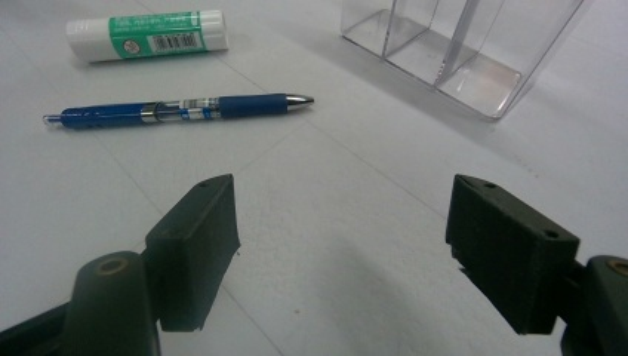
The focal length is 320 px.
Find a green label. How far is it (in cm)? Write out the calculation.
Position in the image: (148, 34)
Opposite edges: (109, 38), (201, 31)
Span in pixels = sqrt((201 - 109)**2 + (38 - 31)**2) = 92 px
True span ~ 5.9 cm
Distance = focal length * true span / span in pixels = 320 * 5.9 / 92 = 20.5 cm
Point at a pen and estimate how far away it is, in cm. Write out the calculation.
Position in the image: (268, 104)
Opposite edges: (43, 120), (312, 101)
Span in pixels = sqrt((312 - 43)**2 + (120 - 101)**2) = 270 px
True span ~ 15.6 cm
Distance = focal length * true span / span in pixels = 320 * 15.6 / 270 = 18.5 cm
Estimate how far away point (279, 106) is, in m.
0.190
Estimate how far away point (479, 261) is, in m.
0.085
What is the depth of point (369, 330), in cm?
12.9
